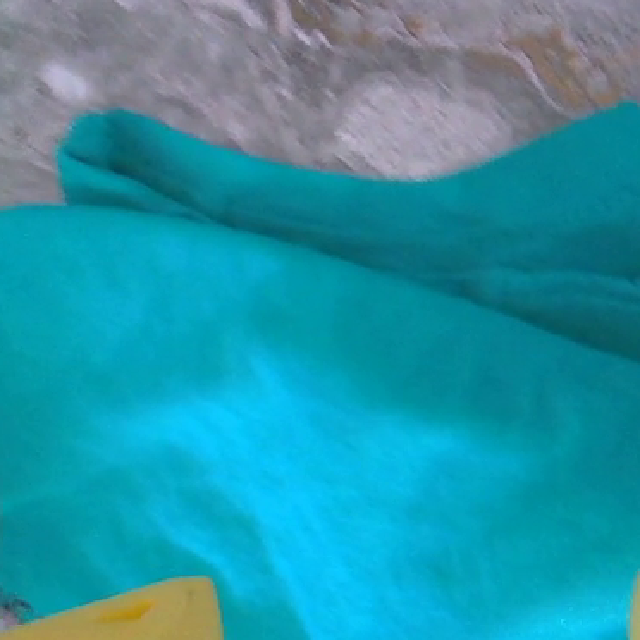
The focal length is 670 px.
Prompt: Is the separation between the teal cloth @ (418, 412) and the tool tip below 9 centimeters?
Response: yes

